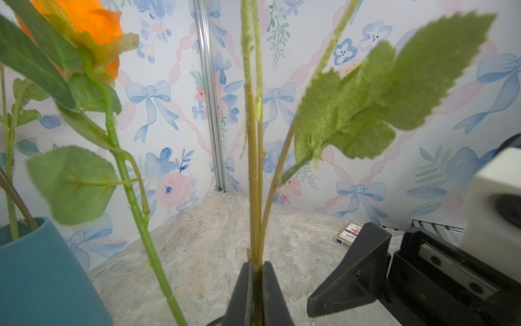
(1) I need the width of the pink peony near 172,190. Roughly is fine.
Solution: 127mm
